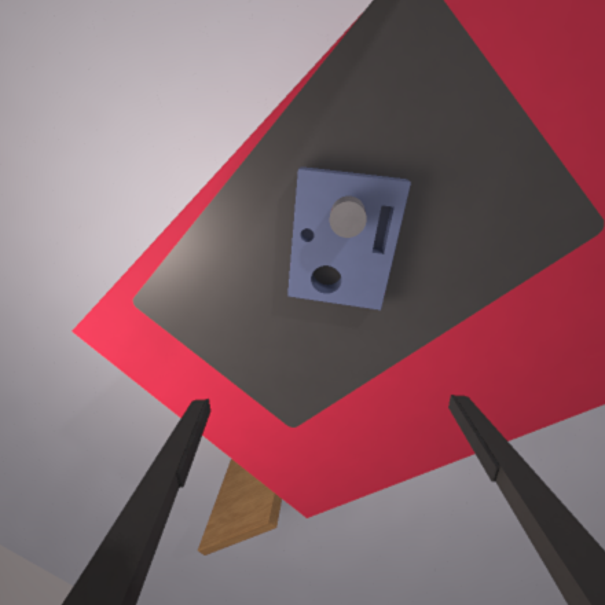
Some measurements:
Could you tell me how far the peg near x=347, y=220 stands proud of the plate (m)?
0.041 meters
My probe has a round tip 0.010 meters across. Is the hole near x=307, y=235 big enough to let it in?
Yes
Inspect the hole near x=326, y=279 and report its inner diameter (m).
0.050 meters
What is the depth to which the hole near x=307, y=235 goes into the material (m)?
0.017 meters
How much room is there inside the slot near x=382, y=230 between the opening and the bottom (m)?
0.027 meters
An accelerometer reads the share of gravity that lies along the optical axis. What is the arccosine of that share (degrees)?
31°
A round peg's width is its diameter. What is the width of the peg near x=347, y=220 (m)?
0.049 meters
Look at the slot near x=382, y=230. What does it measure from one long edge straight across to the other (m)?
0.018 meters
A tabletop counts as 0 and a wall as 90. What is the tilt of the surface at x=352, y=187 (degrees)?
0°
